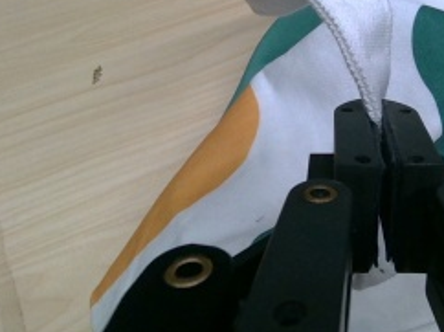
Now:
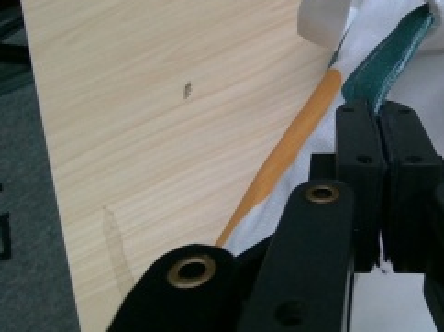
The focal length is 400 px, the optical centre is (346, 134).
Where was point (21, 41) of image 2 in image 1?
out of view
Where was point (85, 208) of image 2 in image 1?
out of view
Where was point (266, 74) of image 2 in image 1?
[189, 64]
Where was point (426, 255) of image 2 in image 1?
on the gripper
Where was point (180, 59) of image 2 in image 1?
[92, 40]
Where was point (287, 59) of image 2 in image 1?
[212, 50]
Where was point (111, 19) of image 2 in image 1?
out of view
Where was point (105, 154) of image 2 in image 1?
out of view
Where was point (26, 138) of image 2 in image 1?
out of view
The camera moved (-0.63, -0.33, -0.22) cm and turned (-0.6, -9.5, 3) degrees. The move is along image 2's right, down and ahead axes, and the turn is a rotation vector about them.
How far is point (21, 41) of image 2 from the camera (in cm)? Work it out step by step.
Same point in image 1: out of view, so can't triangulate
Depth ≈ 122.9 cm
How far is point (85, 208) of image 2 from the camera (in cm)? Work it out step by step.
Same point in image 1: out of view, so can't triangulate
Depth ≈ 27.5 cm
